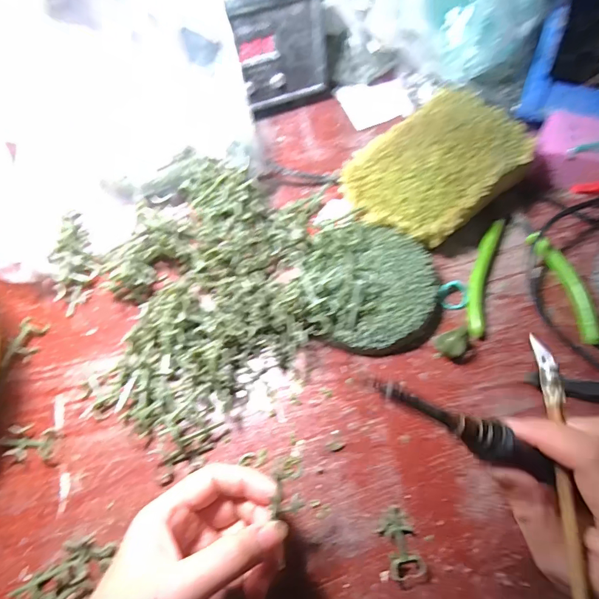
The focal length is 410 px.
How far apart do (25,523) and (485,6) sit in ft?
1.59

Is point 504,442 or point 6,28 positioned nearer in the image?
point 504,442

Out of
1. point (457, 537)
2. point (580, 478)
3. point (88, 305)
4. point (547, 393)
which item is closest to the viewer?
point (580, 478)

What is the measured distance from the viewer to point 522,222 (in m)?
0.35

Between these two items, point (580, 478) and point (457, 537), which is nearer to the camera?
point (580, 478)

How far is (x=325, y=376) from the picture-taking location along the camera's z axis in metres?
0.30

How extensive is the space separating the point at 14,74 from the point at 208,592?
0.42m

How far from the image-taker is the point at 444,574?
0.775 feet

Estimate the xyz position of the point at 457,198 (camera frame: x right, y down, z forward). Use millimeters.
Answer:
(121, -72, 320)

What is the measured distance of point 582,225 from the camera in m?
0.35

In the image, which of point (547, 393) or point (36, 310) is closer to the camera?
point (547, 393)

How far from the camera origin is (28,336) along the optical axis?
33.0cm

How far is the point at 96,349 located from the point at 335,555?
232 millimetres

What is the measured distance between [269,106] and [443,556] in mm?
402

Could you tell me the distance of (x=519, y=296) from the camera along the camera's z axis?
32.3cm

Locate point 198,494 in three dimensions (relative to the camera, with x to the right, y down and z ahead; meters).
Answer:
(-0.058, 0.114, 0.229)

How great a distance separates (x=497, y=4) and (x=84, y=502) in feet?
1.51

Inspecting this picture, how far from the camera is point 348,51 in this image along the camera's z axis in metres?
0.42

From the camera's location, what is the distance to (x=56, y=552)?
260 mm

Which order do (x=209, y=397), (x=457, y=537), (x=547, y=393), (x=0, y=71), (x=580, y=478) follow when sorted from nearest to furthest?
(x=580, y=478), (x=547, y=393), (x=457, y=537), (x=209, y=397), (x=0, y=71)

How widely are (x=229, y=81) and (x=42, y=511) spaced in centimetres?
34.2

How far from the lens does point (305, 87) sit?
416mm

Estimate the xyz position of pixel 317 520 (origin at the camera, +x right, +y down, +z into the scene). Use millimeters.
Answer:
(12, 149, 257)
